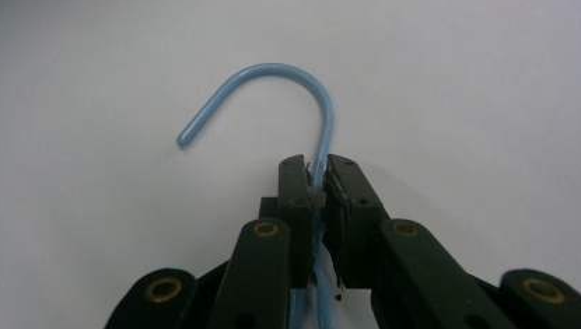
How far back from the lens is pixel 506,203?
In this image, the depth of pixel 506,203 is roughly 11.0 centimeters.
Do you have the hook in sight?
Yes.
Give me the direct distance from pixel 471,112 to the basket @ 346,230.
I can't spot any basket.
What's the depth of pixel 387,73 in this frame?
Along the camera's viewing axis, pixel 387,73 is 12.9 centimeters out.
